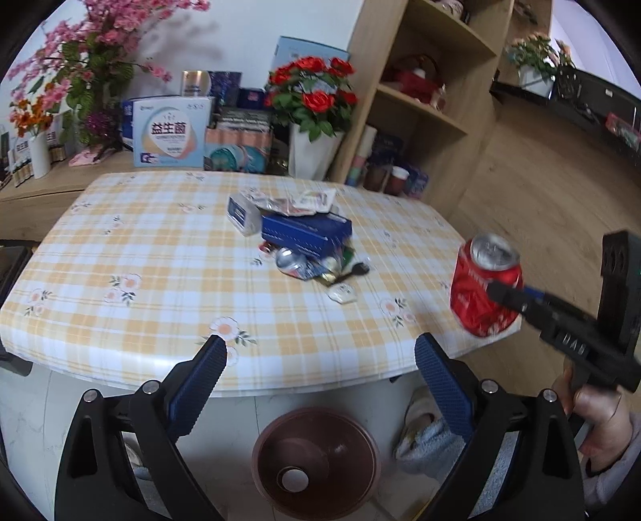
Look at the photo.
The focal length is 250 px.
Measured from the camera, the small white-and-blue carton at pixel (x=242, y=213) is 42.4 centimeters away.
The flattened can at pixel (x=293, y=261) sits 39.3 centimeters from the camera.
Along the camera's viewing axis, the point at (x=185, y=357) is 24.8 centimeters out.
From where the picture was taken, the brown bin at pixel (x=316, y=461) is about 54.1 centimeters away.
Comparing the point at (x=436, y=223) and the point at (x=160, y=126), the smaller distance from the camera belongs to the point at (x=160, y=126).
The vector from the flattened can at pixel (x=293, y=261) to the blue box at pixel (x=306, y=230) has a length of 5.5 centimeters.
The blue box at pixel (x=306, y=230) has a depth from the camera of 37.8 centimeters.
